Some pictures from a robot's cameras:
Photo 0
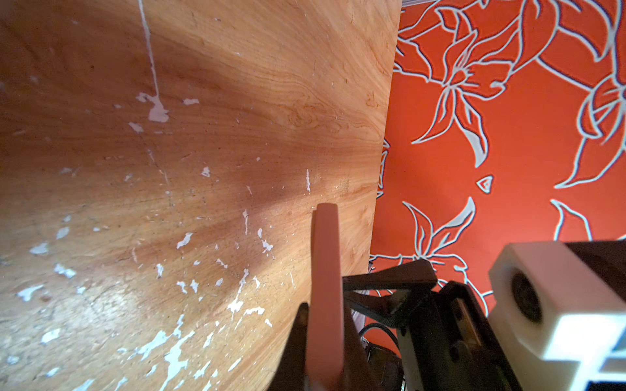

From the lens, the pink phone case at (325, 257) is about 8 centimeters away.
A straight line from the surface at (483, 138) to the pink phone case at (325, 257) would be 64 centimeters long.
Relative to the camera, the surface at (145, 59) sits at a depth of 11 centimeters.
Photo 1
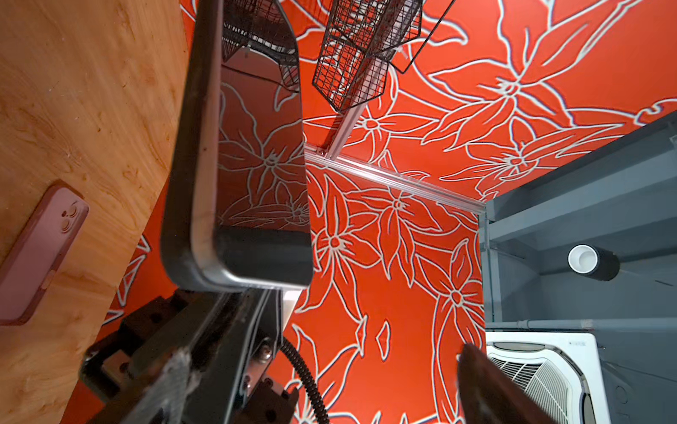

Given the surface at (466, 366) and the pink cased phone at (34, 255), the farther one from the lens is the pink cased phone at (34, 255).
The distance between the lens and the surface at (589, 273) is 167 centimeters.
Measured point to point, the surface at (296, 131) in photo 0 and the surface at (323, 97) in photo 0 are 7 centimeters apart.
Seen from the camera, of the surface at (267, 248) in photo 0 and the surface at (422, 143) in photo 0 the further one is the surface at (422, 143) in photo 0.
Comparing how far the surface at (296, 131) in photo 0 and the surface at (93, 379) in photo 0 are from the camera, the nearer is the surface at (93, 379) in photo 0.
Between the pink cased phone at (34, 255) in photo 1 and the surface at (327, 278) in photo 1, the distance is 58 centimeters.
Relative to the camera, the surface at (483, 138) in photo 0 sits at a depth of 55 centimeters.
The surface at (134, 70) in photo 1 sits 41 centimeters from the camera.
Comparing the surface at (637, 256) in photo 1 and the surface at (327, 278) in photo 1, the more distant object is the surface at (637, 256) in photo 1.
